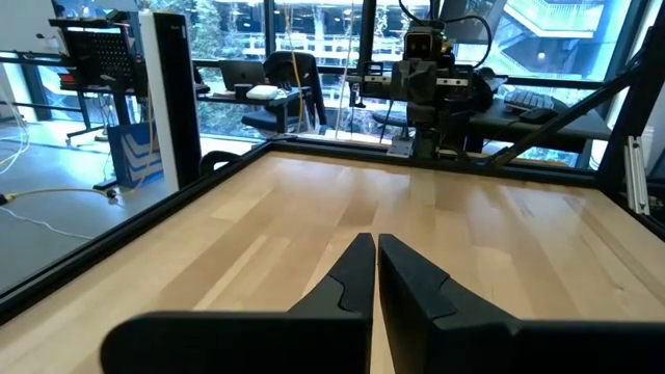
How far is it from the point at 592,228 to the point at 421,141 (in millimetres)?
343

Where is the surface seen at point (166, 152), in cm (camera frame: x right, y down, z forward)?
(-72.0, -16.4, 142.8)

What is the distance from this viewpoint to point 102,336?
29.4cm

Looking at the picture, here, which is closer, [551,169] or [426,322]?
[426,322]

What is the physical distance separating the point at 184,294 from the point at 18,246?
2.298 meters

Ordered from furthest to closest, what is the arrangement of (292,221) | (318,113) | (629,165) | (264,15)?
1. (264,15)
2. (318,113)
3. (629,165)
4. (292,221)

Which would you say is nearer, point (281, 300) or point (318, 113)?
point (281, 300)

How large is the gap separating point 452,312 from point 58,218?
286.1 cm

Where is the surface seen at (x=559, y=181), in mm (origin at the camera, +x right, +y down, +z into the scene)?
(463, -19, 690)

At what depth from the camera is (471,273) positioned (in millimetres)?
400

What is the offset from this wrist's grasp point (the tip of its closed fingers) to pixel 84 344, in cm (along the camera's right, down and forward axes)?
(-22.6, 11.3, 17.6)

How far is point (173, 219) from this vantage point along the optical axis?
0.487 m

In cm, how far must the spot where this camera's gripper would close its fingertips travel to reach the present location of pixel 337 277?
3.8

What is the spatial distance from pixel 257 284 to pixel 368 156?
46.9 cm

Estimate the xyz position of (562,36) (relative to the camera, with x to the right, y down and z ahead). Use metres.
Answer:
(2.056, -1.393, 3.014)

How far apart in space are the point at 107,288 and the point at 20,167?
368.6 centimetres

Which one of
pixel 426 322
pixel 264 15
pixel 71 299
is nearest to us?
pixel 426 322

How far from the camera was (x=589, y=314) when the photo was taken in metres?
0.345

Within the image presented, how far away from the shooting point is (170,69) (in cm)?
128.7

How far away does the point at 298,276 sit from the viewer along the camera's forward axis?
1.254 feet

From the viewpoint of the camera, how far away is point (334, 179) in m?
0.664

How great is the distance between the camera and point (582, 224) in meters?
0.531

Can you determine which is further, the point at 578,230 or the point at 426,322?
the point at 578,230

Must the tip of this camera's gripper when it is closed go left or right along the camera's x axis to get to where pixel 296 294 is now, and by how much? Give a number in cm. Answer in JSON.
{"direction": "left", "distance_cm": 5.1}

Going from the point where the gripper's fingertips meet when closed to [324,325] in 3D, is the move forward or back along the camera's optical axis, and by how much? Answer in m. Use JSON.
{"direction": "back", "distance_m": 0.075}

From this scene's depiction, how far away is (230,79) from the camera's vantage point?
234.7 cm

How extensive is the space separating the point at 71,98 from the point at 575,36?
5.215 meters
